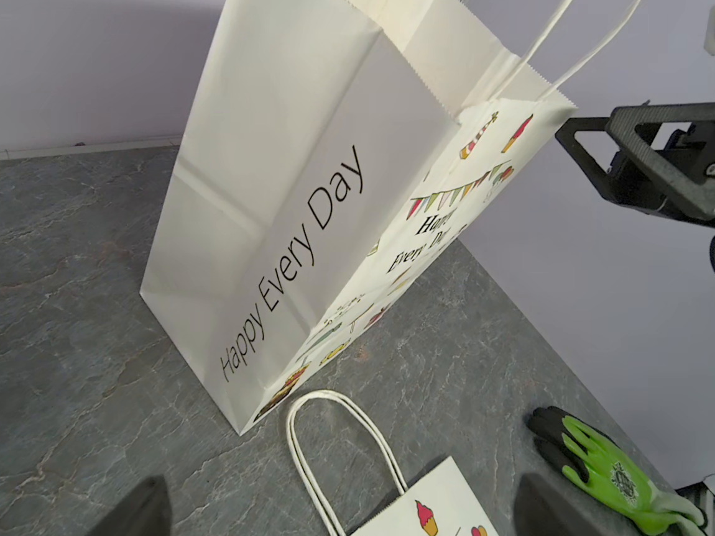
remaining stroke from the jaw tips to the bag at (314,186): 15 cm
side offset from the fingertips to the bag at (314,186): Left 1 cm
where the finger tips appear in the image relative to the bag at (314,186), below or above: Below
